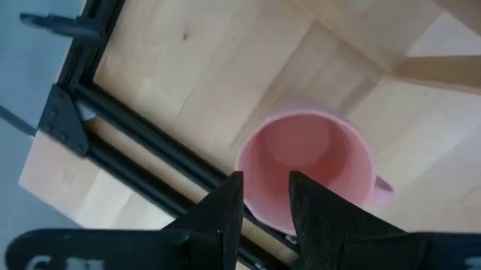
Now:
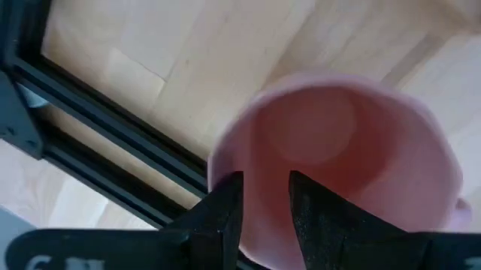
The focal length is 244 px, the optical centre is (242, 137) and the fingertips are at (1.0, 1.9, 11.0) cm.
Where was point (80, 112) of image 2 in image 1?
[118, 123]
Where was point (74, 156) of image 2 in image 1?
[110, 156]
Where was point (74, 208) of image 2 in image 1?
[103, 196]
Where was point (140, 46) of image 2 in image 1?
[167, 77]
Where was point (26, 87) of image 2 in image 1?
[82, 104]
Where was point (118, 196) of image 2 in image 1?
[140, 188]
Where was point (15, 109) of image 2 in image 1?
[71, 119]
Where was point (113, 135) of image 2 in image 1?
[141, 140]
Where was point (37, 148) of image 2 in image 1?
[83, 148]
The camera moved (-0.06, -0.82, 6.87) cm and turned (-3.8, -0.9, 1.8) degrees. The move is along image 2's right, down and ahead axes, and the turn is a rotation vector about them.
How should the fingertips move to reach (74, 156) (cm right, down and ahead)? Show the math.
In image 1: (110, 156)
Lens distortion: small
With the camera's turn undone = (110, 156) rotated by (3.8, 0.9, -1.8) degrees = (116, 144)
Parallax in x = 116 - 74 = 42 px
Pixels from centre = 116 - 242 = -126 px
Depth = (focal length × move right - pixels from centre × move ahead) / parallax = (244 × (-0.06) - (-126) × 6.87) / 42 = (-14.64 - (-865.62)) / 42 = 850.98 / 42 = 20.3 cm
Right of the camera ≈ -14.2 cm
Down from the camera ≈ 1.6 cm
Offset = (right, down, depth) - fingertips = (-14.2, 1.6, 20.3) - (1.0, 1.9, 11.0) = (-15.2, -0.3, 9.3) cm
Between the fingers? no
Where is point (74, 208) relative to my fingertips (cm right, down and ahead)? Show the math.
In image 1: (103, 196)
Lens distortion: small
With the camera's turn undone = (103, 196) rotated by (3.8, 0.9, -1.8) degrees = (112, 183)
Parallax in x = 112 - 74 = 38 px
Pixels from centre = 112 - 242 = -130 px
Depth = (focal length × move right - pixels from centre × move ahead) / parallax = (244 × (-0.06) - (-130) × 6.87) / 38 = (-14.64 - (-893.1)) / 38 = 878.46 / 38 = 23.1 cm
Right of the camera ≈ -16.2 cm
Down from the camera ≈ 6.8 cm
Offset = (right, down, depth) - fingertips = (-16.2, 6.8, 23.1) - (1.0, 1.9, 11.0) = (-17.2, 4.9, 12.1) cm
Between the fingers? no
